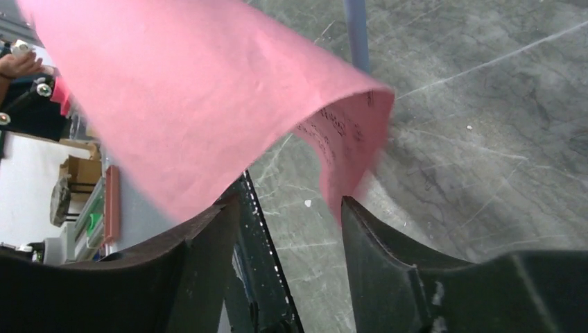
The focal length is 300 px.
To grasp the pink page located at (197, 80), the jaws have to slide left.
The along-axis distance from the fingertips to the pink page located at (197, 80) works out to 3.5 centimeters.
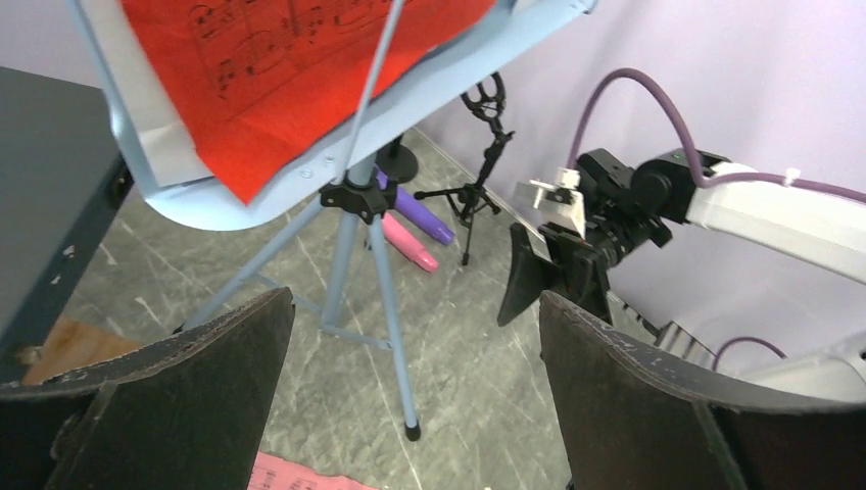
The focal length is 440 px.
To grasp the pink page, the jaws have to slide left.
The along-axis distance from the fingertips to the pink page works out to 3.3 centimeters.
